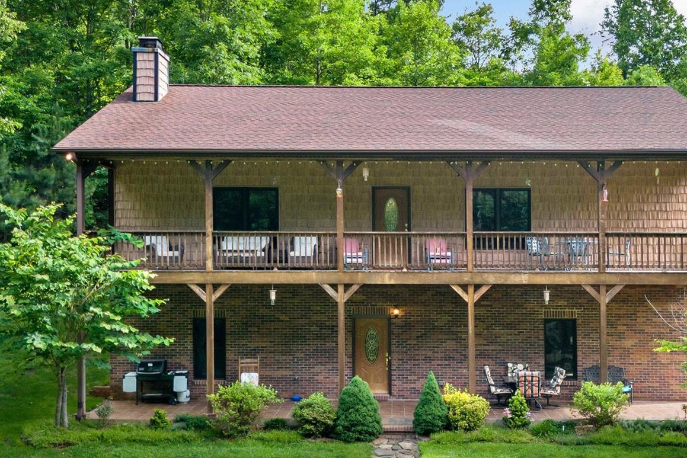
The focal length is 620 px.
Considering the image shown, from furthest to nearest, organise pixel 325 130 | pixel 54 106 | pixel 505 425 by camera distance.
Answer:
pixel 54 106 → pixel 325 130 → pixel 505 425

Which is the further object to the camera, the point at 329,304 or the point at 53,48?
the point at 53,48

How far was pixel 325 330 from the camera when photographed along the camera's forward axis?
51.3 feet

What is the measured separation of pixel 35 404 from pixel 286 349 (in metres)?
5.86

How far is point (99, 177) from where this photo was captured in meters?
27.9

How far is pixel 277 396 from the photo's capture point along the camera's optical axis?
46.3 ft

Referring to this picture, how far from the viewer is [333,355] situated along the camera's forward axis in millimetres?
15626

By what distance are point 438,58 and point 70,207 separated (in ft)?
60.1

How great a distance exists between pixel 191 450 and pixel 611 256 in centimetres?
1019

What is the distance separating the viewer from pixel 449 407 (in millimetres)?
12490

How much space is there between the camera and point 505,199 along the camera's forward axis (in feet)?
52.3

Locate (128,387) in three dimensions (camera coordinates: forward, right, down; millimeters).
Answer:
(15145, -5092, 3804)

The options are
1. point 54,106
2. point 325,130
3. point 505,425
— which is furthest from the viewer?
point 54,106

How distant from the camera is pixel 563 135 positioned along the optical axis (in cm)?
1439

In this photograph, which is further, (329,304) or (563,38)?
(563,38)

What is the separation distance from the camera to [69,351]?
1214 cm

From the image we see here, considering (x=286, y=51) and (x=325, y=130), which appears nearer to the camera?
(x=325, y=130)

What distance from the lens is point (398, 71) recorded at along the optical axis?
3120 cm

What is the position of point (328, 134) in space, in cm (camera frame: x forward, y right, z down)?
(1471, -31, -219)

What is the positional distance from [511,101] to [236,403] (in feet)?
37.0

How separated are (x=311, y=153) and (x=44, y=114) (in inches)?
727

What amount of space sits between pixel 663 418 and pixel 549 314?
3.57 meters

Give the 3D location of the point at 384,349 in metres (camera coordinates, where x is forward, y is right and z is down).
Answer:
(15.61, 1.08, 3.07)
